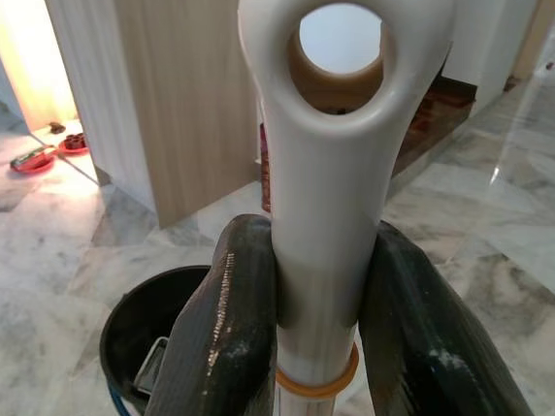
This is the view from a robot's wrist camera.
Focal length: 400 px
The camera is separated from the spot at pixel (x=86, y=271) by 1101 millimeters.
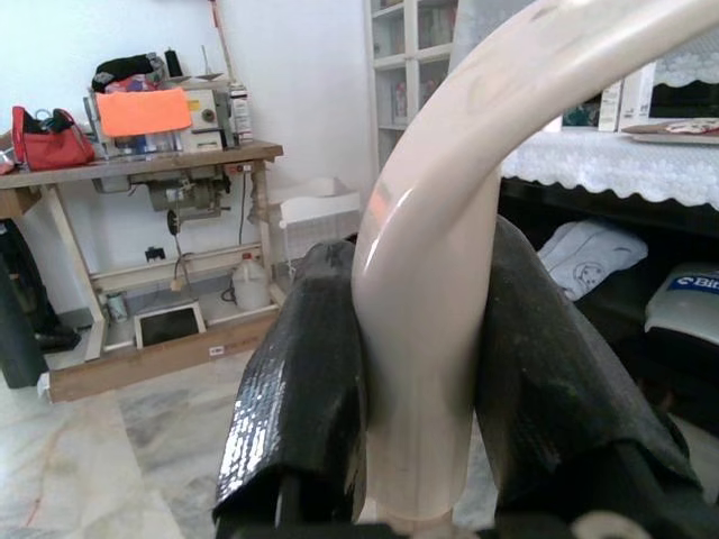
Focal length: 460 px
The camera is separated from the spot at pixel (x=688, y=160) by 745 millimeters.
